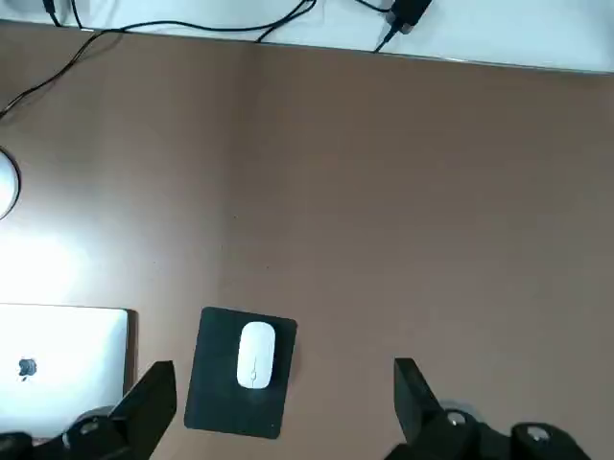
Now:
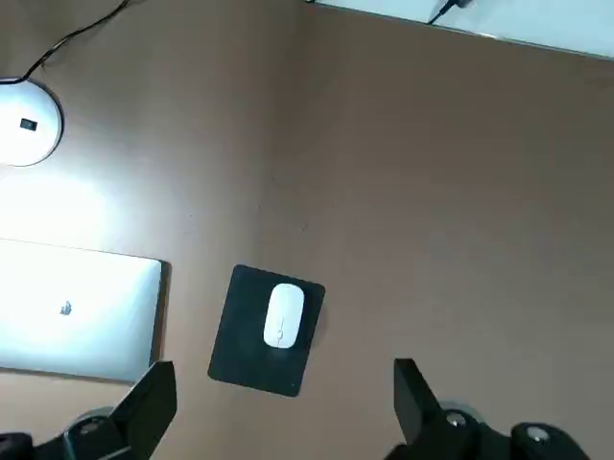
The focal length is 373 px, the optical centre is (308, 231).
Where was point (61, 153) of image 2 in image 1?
[18, 211]
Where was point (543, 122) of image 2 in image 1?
[499, 136]
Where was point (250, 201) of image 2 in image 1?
[213, 242]
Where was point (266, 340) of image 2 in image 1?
[240, 382]
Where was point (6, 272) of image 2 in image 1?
out of view
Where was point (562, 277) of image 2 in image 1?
[538, 289]
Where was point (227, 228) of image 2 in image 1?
[192, 271]
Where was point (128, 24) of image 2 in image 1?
[78, 79]
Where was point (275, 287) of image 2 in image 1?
[245, 326]
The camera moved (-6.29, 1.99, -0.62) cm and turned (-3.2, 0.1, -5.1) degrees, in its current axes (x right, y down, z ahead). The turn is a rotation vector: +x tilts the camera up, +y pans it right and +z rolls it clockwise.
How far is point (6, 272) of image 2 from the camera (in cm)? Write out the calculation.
Match in image 1: out of view, so can't triangulate
Depth by eye ≈ 61.5 cm
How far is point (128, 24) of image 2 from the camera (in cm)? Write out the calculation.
Match in image 1: (78, 79)
Lens distortion: small
Without the rotation = (78, 79) rotated by (3.2, -0.1, 5.1) degrees = (87, 33)
Shift in x = 87 − 128 = -41 px
Pixels from centre = 87 − 308 = -221 px
Depth = (focal length × move right − pixels from centre × move ahead) ÷ shift = (373 × (-6.29) − (-221) × (-0.62)) ÷ (-41) = (-2346.17 − 137.02) ÷ (-41) = -2483.19 ÷ (-41) = 60.6 cm
